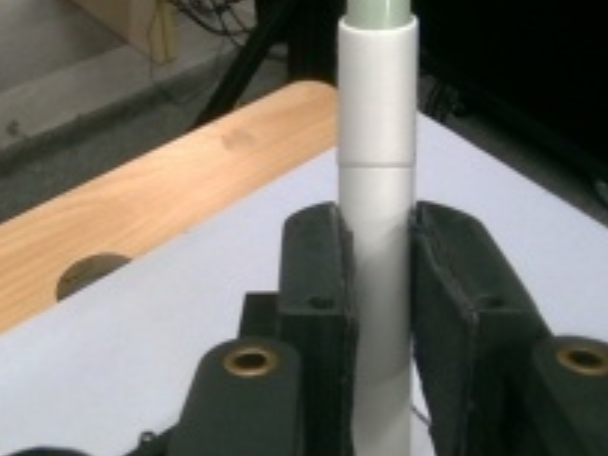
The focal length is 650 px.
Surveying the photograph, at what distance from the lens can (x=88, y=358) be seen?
0.324 m

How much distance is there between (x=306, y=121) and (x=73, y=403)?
0.905ft

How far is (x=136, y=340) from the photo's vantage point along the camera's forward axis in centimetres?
33.3

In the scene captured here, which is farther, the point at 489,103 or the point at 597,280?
the point at 489,103

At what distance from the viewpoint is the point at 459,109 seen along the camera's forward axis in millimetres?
1530

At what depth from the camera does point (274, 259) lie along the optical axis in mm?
372

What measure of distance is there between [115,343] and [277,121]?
0.231 meters

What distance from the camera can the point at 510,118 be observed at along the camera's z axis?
132.4cm

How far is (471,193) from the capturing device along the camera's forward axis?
41.8 cm

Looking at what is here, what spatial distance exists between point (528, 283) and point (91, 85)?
1382 millimetres

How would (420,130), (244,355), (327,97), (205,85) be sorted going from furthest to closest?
1. (205,85)
2. (327,97)
3. (420,130)
4. (244,355)

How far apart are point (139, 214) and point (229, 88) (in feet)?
3.052

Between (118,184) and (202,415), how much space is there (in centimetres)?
40.1

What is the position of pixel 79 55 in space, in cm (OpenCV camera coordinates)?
(-56.1, -43.1, 162.4)

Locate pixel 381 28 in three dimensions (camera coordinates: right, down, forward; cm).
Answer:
(1.1, -2.8, 9.0)

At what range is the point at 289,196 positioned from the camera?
410mm

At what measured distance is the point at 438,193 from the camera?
1.366ft

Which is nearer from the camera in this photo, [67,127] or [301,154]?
[301,154]

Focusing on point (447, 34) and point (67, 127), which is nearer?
point (447, 34)

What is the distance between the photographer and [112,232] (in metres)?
0.412

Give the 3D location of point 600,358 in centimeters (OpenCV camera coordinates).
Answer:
(3.2, 1.4, 6.9)

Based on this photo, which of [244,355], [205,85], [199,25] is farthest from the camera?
[199,25]

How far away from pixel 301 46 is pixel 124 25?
53.2 cm
